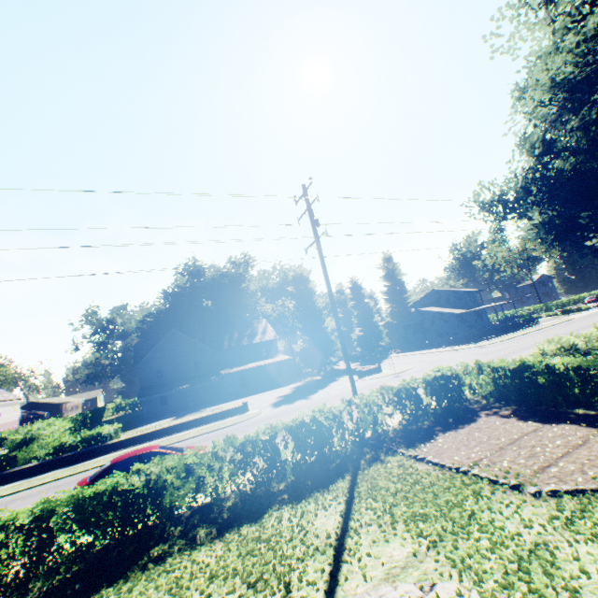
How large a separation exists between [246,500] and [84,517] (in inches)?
165

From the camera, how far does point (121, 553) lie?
7648 mm

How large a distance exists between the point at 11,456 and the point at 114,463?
637 inches

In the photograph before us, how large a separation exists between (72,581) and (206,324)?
50.7 meters

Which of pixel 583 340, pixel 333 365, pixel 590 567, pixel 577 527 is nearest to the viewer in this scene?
pixel 590 567

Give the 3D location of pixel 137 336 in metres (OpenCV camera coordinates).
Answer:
(-34.16, 8.02, 63.38)

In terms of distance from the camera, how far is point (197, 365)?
43.4m

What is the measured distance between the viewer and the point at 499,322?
47.9 metres

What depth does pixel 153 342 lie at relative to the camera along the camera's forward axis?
148 feet

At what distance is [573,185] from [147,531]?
26.8 metres

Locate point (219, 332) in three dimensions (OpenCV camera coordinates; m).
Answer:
(-13.13, 5.45, 49.12)

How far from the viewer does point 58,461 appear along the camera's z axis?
19938mm

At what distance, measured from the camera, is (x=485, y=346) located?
111 ft

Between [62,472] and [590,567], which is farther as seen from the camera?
[62,472]

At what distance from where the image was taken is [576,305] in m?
75.2

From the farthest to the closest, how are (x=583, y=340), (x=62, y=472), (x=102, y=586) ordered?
1. (x=62, y=472)
2. (x=583, y=340)
3. (x=102, y=586)

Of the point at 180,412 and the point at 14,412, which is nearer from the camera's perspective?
the point at 180,412

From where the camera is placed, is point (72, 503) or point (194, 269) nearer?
point (72, 503)

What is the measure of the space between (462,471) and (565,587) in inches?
147

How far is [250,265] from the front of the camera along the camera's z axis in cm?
6269

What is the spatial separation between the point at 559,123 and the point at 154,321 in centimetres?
6016

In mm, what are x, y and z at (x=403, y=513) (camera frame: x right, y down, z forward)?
(2314, 4763, 6641)

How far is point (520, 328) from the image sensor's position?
1679 inches
